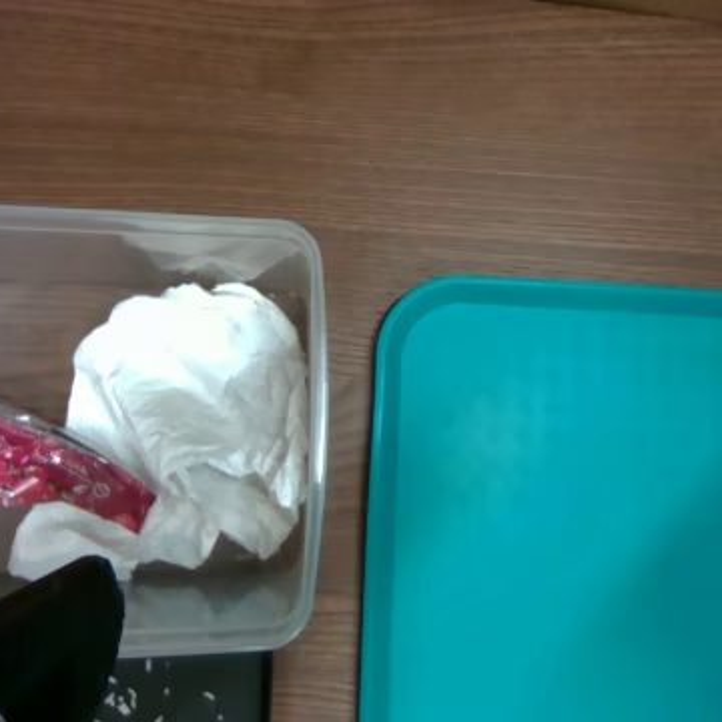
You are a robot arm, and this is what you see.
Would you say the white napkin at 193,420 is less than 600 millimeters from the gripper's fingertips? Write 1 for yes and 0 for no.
1
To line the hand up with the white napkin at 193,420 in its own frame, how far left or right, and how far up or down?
127 millimeters left, 105 millimeters down
